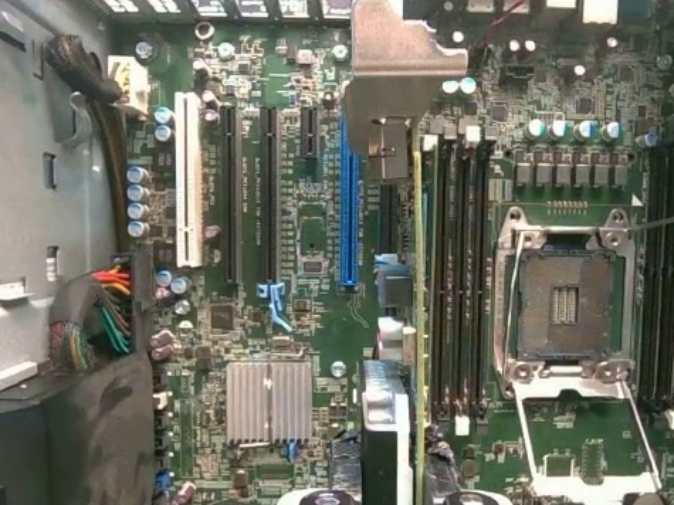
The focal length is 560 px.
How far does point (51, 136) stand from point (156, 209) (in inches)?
2.62

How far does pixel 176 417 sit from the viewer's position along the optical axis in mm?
298

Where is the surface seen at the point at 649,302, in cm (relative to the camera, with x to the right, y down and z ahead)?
(16.8, 2.7, 29.1)

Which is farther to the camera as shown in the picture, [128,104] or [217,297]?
[217,297]

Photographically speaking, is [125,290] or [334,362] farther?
[334,362]

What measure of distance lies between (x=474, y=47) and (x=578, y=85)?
5.9cm

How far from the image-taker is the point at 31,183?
22.4 cm

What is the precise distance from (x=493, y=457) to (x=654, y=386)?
0.097 metres

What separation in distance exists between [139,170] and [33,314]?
0.097 meters

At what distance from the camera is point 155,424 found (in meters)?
0.292

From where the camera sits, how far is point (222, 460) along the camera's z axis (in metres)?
0.298

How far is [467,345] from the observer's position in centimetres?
29.2

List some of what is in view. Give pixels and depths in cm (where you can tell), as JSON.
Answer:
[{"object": "open processor socket", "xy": [565, 302], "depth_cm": 29.2}, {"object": "small heat sink", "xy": [270, 400], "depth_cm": 29.4}, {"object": "gpu", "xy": [393, 437]}, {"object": "motherboard", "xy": [264, 322], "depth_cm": 29.6}]

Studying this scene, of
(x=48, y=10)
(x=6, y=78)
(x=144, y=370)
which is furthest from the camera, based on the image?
(x=144, y=370)

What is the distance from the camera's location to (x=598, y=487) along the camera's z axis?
24.9 cm

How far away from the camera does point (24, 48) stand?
221mm

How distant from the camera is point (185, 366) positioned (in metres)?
0.297

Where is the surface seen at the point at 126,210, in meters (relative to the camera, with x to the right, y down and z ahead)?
(-0.107, -0.021, 0.293)
